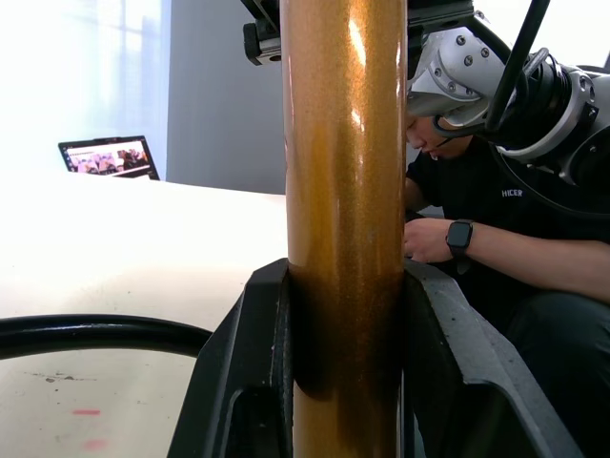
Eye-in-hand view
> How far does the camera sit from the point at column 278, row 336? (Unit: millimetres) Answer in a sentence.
The distance from the camera to the point at column 278, row 336 is 64 millimeters.
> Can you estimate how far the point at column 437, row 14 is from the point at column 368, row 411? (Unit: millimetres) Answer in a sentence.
A string stretched from the point at column 368, row 411 to the point at column 437, row 14 would measure 141 millimeters.
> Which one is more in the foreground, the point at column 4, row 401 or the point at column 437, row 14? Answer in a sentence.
In the comparison between the point at column 4, row 401 and the point at column 437, row 14, the closer to the camera is the point at column 437, row 14.
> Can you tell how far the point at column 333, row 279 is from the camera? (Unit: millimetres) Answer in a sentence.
The z-distance from the camera to the point at column 333, row 279 is 76 millimeters.
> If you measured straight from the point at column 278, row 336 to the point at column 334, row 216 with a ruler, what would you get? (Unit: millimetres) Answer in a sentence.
As the crow flies, the point at column 278, row 336 to the point at column 334, row 216 is 26 millimeters.
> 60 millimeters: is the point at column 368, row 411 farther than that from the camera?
yes
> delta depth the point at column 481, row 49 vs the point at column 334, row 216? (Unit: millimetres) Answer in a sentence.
Along the viewing axis, the point at column 481, row 49 lies beyond the point at column 334, row 216 by 133 millimeters.
